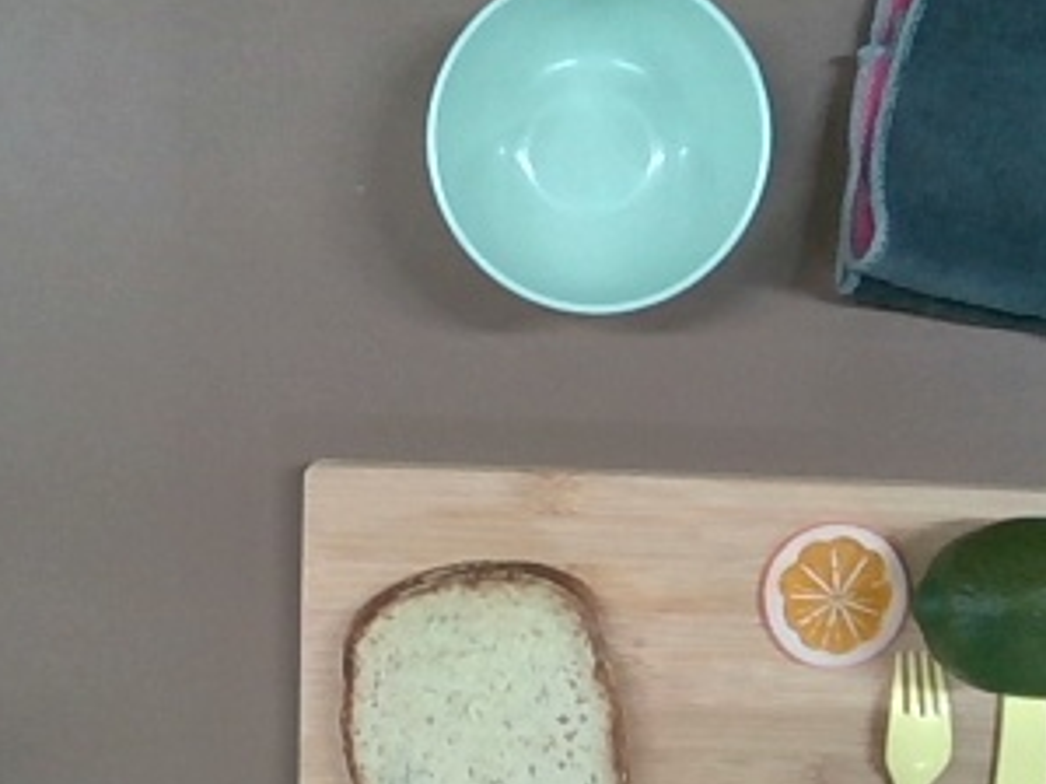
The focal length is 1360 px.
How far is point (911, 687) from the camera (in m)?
0.538
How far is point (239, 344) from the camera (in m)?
0.543
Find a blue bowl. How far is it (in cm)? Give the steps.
Pixel: (599, 99)
Endpoints: (477, 259), (722, 14)
Apparent size = √((722 - 477)² + (259 - 14)²) = 346 px
True size ≈ 12.1 cm
Distance from the camera = focal length × true size / apparent size = 1360 × 12.1 / 346 = 47.6 cm
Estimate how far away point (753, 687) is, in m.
0.546
